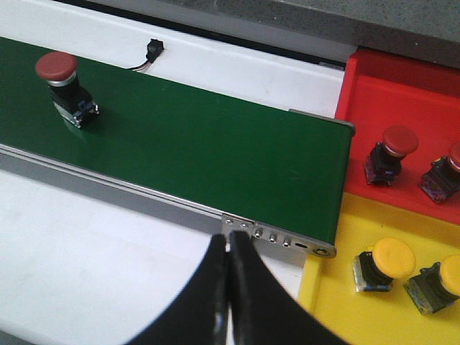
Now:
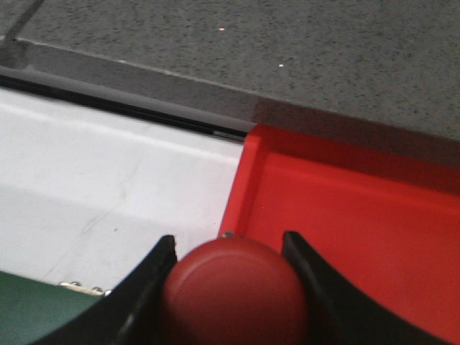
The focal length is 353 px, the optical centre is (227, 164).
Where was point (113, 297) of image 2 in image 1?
on the gripper
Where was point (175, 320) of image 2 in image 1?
on the gripper
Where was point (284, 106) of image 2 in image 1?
[381, 28]
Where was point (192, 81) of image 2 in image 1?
[325, 13]
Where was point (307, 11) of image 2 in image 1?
out of view
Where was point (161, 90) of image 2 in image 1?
[300, 22]
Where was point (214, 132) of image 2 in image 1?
[320, 63]
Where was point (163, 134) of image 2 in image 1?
[287, 61]
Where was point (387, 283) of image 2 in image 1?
[442, 145]
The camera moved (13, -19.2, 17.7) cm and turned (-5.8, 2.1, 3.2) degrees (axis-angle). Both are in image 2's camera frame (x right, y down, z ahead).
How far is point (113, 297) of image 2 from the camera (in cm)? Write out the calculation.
In image 1: it moves with the camera, so can't triangulate
Depth by eye ≈ 7.8 cm
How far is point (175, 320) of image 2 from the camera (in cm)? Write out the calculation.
In image 1: it moves with the camera, so can't triangulate
Depth by eye ≈ 8.2 cm
